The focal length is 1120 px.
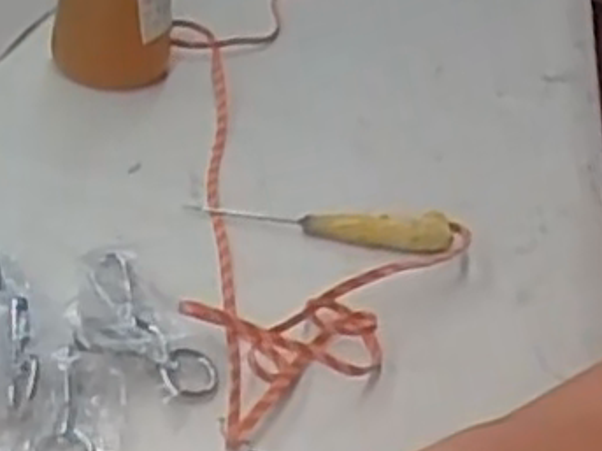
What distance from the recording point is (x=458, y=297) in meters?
0.512

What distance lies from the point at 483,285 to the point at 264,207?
10.6 cm

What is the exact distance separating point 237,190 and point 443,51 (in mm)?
232

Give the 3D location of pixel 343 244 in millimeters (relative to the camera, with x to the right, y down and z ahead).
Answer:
(19, 9, 518)

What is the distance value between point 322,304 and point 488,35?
35.1 cm

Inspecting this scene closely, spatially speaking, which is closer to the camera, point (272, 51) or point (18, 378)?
point (18, 378)

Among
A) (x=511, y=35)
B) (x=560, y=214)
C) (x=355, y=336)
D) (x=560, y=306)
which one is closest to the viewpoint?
(x=355, y=336)

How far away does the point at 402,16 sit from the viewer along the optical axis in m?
0.769

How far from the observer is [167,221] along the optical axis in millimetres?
512

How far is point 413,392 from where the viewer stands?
0.455 meters

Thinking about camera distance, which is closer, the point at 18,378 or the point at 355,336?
the point at 18,378

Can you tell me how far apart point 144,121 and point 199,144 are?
3.5 cm

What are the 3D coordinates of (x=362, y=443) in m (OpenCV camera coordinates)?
(0.022, 0.081, 0.425)

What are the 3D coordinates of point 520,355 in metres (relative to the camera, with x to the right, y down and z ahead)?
(0.092, 0.055, 0.492)

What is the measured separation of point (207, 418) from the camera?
1.370 feet

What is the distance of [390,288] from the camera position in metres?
0.494

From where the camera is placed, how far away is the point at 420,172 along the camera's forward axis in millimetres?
607

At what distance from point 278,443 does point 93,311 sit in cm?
8.5

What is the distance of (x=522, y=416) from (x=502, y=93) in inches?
15.04

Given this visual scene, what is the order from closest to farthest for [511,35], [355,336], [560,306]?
[355,336] → [560,306] → [511,35]

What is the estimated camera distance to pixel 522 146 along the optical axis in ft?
2.141

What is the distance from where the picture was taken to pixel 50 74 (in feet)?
2.003

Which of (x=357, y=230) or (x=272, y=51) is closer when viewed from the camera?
(x=357, y=230)
